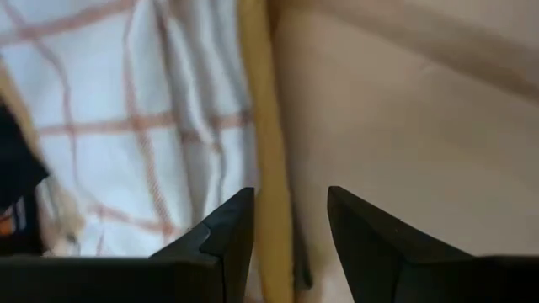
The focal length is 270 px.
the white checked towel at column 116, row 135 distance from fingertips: 11 cm
